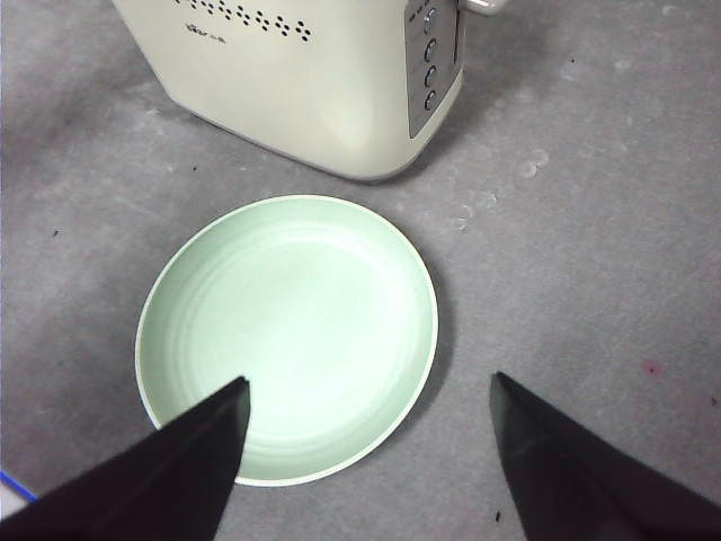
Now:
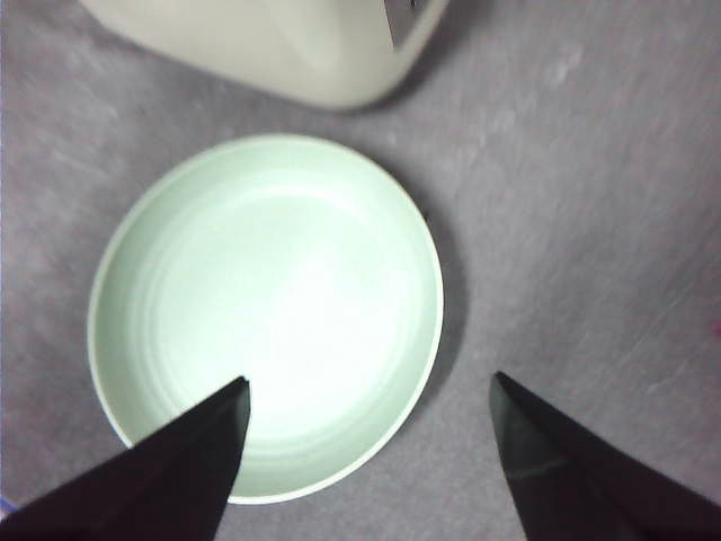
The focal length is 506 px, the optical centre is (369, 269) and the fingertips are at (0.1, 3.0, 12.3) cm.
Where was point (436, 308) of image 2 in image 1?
[432, 336]
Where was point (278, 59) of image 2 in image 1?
[316, 136]
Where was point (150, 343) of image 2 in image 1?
[184, 352]
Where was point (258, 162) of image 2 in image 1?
[291, 214]
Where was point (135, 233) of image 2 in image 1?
[184, 263]
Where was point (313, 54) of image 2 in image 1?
[351, 134]
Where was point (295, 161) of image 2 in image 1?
[323, 215]
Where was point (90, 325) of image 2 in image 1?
[139, 331]
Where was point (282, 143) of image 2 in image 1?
[312, 200]
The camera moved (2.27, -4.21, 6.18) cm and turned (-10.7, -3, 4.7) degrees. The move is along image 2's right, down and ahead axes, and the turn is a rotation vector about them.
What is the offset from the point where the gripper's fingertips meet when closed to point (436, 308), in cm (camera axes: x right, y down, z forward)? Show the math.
Match in image 1: (432, 336)
Lens distortion: small
Without the rotation = (432, 336) rotated by (10.7, 3, -4.7) degrees = (460, 235)
Shift in y = 235 − 308 = -73 px
Pixels from centre = 235 − 269 = -34 px
Depth = (focal length × move down − pixels from centre × move ahead) ÷ shift = (506 × (-4.21) − (-34) × 6.18) ÷ (-73) = (-2130.26 − (-210.12)) ÷ (-73) = -1920.14 ÷ (-73) = 26.3 cm
Right of the camera = (x − centre x) × depth ÷ focal length = (436 − 369) × 26.3 ÷ 506 = 3.5 cm
Down from the camera = (y − centre y) × depth ÷ focal length = (308 − 269) × 26.3 ÷ 506 = 2.0 cm
From the fingertips = (right, down, depth) − fingertips = (3.5, 2.0, 26.3) − (0.1, 3.0, 12.3) = (3.4, -1.0, 14.0) cm
Between the fingers? no
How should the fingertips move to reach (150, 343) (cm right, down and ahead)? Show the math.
Match in image 1: (184, 352)
Lens distortion: small
Without the rotation = (184, 352) rotated by (10.7, 3, -4.7) degrees = (219, 270)
Shift in y = 270 − 343 = -73 px
Pixels from centre = 270 − 269 = 1 px
Depth = (focal length × move down − pixels from centre × move ahead) ÷ shift = (506 × (-4.21) − 1 × 6.18) ÷ (-73) = (-2130.26 − 6.18) ÷ (-73) = -2136.44 ÷ (-73) = 29.3 cm
Right of the camera = (x − centre x) × depth ÷ focal length = (150 − 369) × 29.3 ÷ 506 = -12.7 cm
Down from the camera = (y − centre y) × depth ÷ focal length = (343 − 269) × 29.3 ÷ 506 = 4.3 cm
From the fingertips = (right, down, depth) − fingertips = (-12.7, 4.3, 29.3) − (0.1, 3.0, 12.3) = (-12.8, 1.3, 17.0) cm
Between the fingers? no
